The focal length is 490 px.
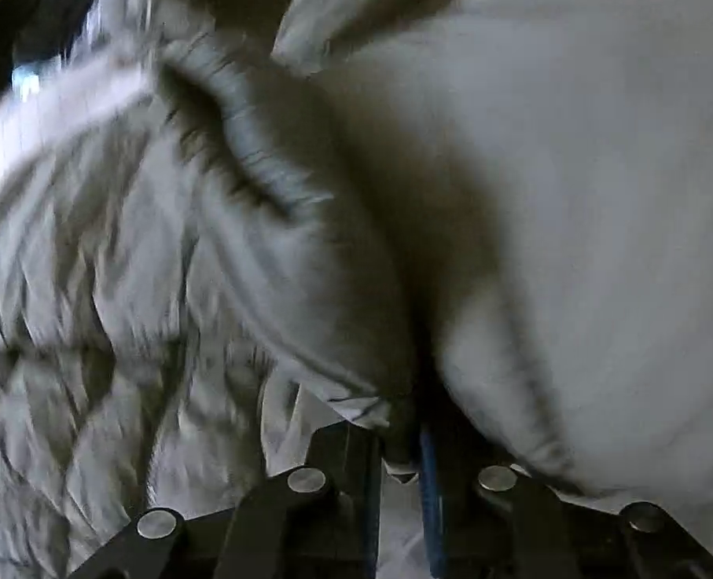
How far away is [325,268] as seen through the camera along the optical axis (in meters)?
0.099

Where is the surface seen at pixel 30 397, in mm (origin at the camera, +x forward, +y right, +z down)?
(233, -193, 66)

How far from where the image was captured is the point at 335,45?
0.907 ft

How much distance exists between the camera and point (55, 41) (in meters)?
0.502

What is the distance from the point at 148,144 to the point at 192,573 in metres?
0.262

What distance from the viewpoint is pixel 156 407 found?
0.701 ft

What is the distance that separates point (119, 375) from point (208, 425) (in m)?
0.072

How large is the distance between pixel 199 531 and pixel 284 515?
0.053ft

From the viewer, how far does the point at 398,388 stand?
10.5 cm

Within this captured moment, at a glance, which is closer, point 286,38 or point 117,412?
point 117,412

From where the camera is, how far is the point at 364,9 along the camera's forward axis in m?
0.268

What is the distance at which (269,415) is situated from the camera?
0.620ft

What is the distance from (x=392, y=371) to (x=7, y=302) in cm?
26.1

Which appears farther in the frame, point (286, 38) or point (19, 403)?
point (286, 38)

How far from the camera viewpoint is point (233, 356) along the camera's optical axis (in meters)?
0.211

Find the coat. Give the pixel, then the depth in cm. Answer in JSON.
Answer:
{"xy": [83, 267], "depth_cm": 23.1}

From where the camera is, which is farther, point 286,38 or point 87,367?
point 286,38

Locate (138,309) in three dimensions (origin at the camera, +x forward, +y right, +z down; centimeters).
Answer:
(21.3, -10.3, 1.1)
